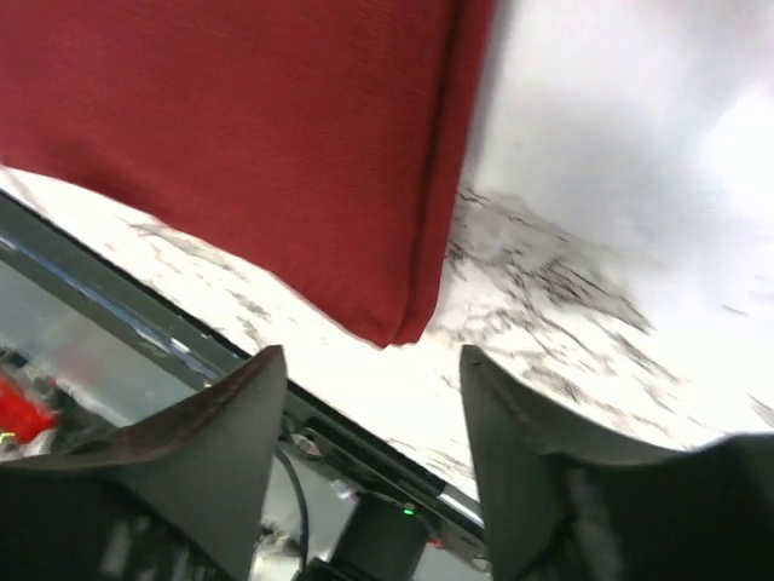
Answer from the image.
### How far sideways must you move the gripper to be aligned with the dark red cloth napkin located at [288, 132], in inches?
Left: 1.1 inches.

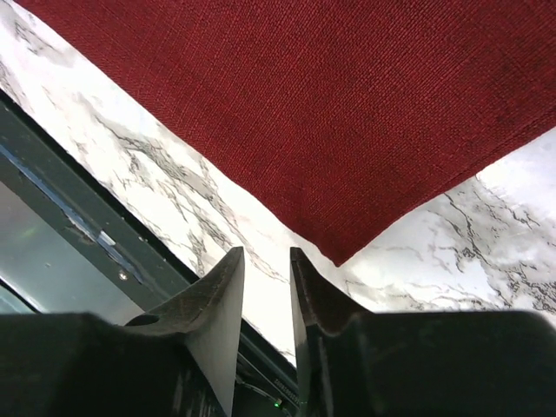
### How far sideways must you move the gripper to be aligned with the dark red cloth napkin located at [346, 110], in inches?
Right: 1.2 inches.

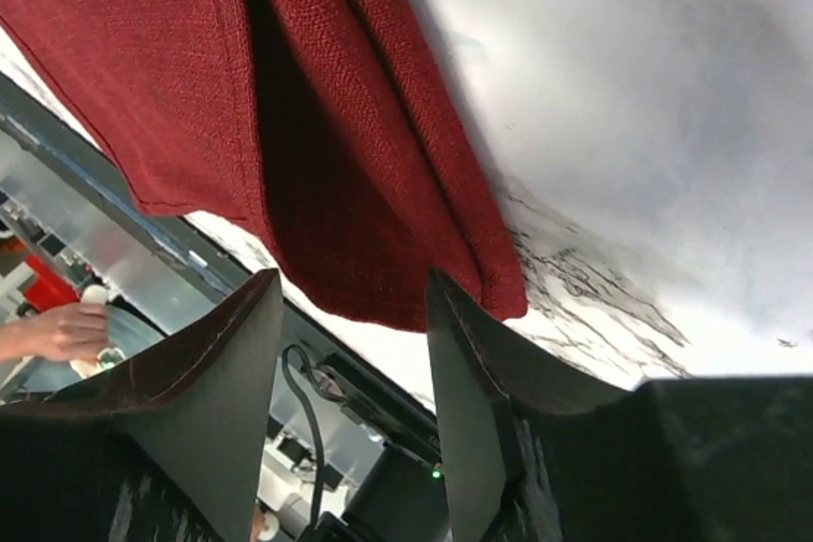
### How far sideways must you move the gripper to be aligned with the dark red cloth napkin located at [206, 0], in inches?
Left: 1.4 inches.

